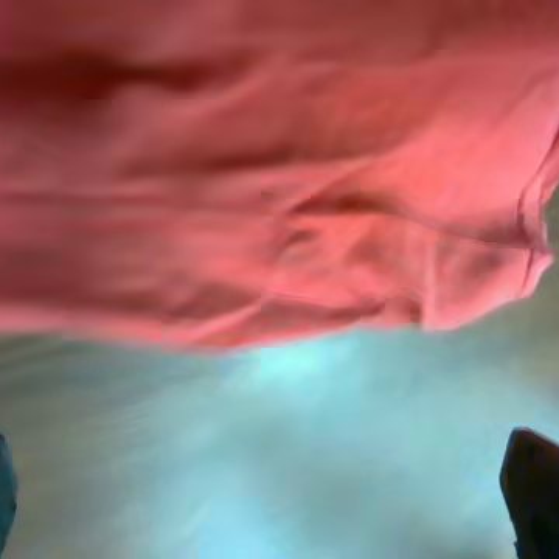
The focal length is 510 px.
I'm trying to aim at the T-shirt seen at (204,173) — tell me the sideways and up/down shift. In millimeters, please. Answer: You'd go 16 mm to the left and 36 mm up.
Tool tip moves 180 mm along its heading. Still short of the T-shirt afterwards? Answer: No.
